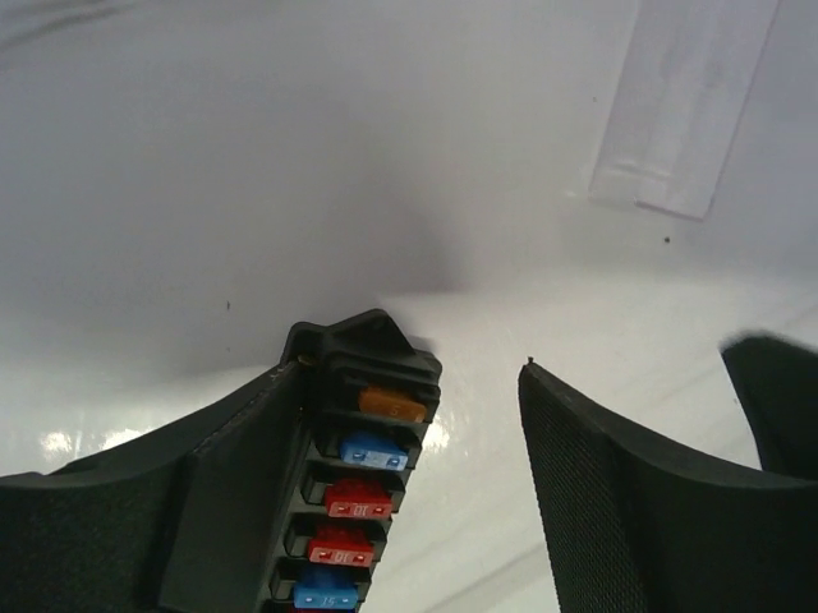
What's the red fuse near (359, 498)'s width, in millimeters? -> 11 mm.
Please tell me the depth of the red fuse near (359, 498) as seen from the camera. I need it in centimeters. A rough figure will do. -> 15 cm.
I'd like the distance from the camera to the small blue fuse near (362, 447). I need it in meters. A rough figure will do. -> 0.14 m.
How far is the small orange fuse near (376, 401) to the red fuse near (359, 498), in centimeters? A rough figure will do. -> 3 cm.
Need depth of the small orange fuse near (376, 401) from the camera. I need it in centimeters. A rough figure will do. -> 14 cm.
